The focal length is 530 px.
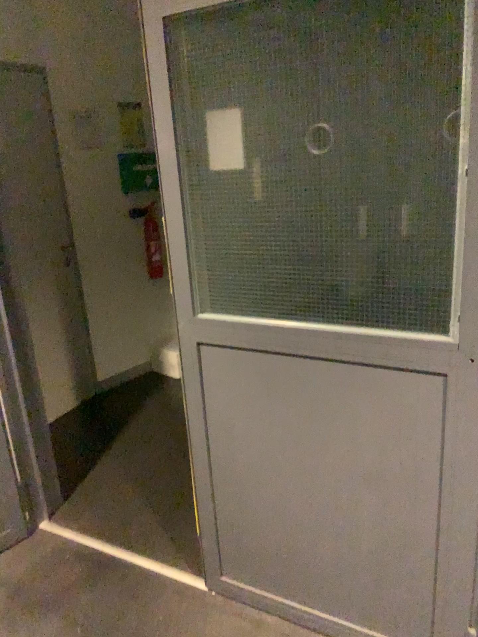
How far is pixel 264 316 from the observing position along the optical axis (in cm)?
149

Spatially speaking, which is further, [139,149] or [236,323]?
[139,149]

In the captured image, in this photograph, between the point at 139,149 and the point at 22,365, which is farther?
the point at 139,149

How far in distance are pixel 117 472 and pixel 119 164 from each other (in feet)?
6.53

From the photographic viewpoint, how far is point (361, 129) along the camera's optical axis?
122 cm

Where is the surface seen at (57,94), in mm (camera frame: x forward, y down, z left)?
(3094, -1262, 1051)

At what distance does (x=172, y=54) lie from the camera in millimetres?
1388

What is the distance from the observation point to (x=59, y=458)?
247 cm

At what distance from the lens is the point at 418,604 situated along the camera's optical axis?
58.5 inches

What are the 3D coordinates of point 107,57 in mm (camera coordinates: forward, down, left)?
(3324, -1589, 818)

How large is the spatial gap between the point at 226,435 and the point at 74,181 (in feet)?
7.30

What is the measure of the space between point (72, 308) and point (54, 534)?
1.51 m

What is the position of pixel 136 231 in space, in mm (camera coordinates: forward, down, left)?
(3740, -563, 710)

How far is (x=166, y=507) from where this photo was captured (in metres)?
2.39

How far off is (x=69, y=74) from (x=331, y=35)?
2411 millimetres

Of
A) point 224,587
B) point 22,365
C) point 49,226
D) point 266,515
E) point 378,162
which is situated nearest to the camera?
point 378,162

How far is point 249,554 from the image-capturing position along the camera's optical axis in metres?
1.76

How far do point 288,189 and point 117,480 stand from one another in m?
1.87

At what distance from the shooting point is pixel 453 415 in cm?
128

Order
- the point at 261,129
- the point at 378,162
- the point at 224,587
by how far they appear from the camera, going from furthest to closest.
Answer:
the point at 224,587 > the point at 261,129 > the point at 378,162

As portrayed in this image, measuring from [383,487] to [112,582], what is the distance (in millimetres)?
1156

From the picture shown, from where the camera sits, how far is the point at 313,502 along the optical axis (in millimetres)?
1560
